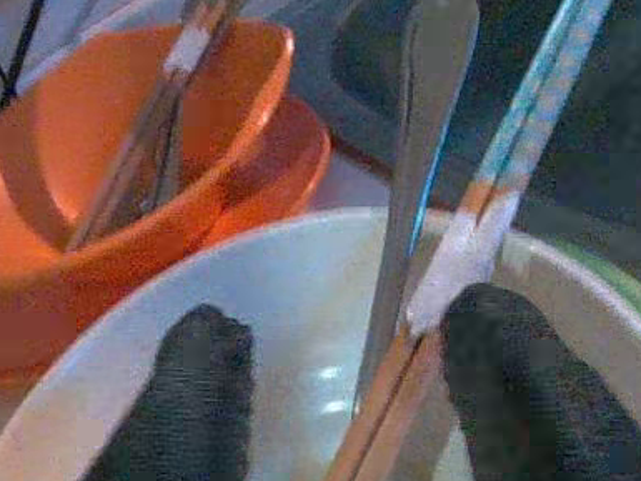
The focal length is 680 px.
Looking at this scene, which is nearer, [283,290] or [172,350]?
[172,350]

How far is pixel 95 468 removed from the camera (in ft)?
0.209

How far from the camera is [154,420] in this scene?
0.069m

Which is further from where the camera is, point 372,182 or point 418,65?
point 372,182

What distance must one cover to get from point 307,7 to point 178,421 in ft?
1.406

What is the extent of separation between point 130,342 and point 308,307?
5.0 centimetres

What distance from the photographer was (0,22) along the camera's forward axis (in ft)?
1.358

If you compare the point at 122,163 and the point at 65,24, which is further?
the point at 65,24

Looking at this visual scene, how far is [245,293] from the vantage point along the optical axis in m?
0.180

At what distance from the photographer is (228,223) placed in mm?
308

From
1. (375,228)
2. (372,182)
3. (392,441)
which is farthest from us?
(372,182)

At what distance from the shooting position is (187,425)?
0.068 metres

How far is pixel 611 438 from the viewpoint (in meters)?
0.064

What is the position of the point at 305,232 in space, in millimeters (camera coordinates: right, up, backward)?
(-4, 2, -178)

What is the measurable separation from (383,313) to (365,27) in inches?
12.46

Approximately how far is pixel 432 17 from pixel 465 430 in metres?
0.122

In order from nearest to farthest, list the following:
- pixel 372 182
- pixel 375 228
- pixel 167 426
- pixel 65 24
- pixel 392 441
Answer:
pixel 167 426 < pixel 392 441 < pixel 375 228 < pixel 372 182 < pixel 65 24

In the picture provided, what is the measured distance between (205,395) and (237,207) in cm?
24.3

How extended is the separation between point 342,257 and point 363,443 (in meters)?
0.055

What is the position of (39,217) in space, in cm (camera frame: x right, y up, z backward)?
(-14.0, 1.1, -32.9)

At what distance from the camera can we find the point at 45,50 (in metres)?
0.440

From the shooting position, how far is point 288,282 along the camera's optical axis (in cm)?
17.7

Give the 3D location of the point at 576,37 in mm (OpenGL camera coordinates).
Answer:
(64, 50, -172)
